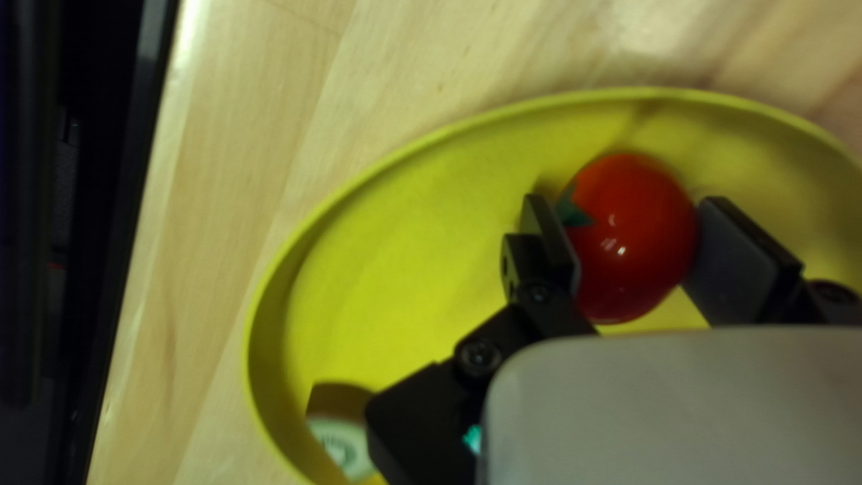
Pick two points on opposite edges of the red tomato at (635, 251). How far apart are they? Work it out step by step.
Physical size ≈ 5.1 cm
Endpoints: (614, 154), (648, 312)
Size in pixels = √((648 - 614)² + (312 - 154)²) = 162 px
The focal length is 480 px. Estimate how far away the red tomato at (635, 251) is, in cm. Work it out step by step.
Depth = focal length · physical size / size in pixels = 480 · 5.1 / 162 = 15.1 cm
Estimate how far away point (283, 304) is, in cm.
18.3
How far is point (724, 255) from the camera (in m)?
0.13
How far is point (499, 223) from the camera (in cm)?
17.1
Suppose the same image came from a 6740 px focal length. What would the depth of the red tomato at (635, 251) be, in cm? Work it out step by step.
Depth = focal length · physical size / size in pixels = 6740 · 5.1 / 162 = 212.2 cm
